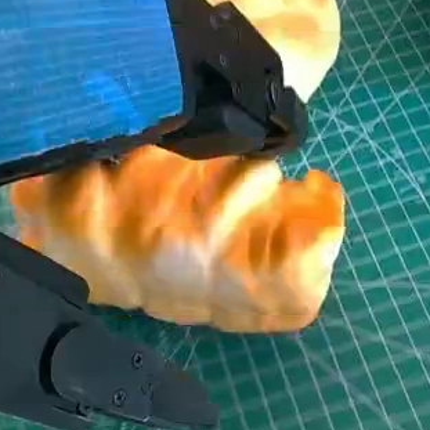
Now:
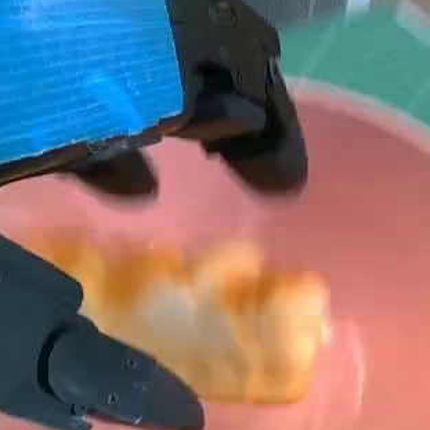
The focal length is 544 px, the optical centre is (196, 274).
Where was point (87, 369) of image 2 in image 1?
on the gripper
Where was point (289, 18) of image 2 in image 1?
out of view
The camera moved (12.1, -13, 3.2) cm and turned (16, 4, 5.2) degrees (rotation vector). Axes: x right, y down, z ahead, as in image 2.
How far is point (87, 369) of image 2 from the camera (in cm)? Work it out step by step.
Match in image 1: it moves with the camera, so can't triangulate
Estimated depth: about 9.8 cm
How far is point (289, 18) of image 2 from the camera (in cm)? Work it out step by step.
Match in image 1: out of view, so can't triangulate
Estimated depth: about 109.8 cm
